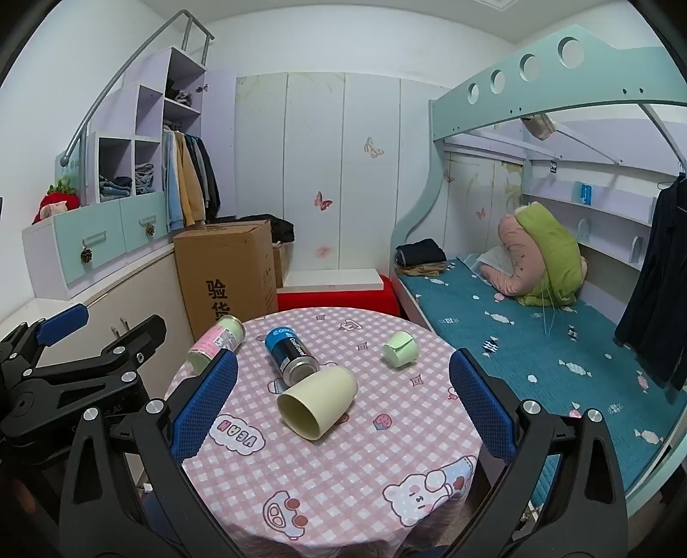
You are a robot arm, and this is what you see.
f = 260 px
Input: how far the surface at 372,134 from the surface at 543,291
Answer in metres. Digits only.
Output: 1.48
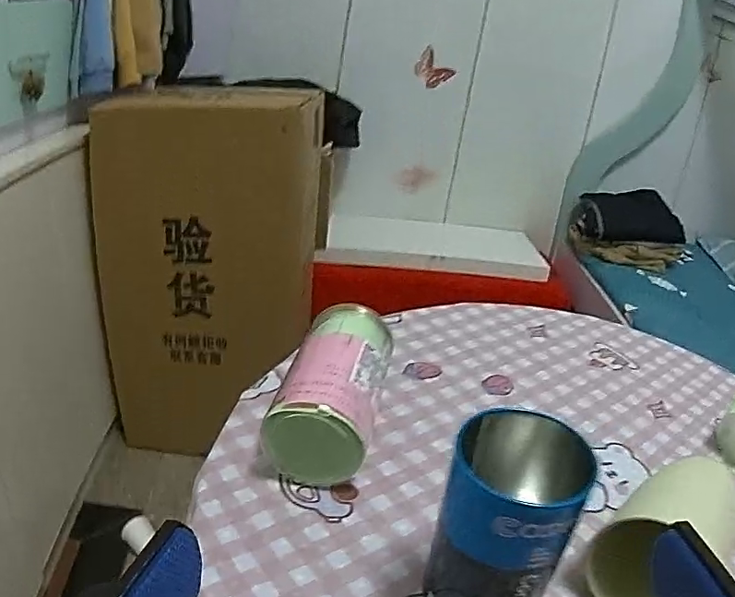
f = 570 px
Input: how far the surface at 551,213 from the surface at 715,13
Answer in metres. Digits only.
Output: 0.93
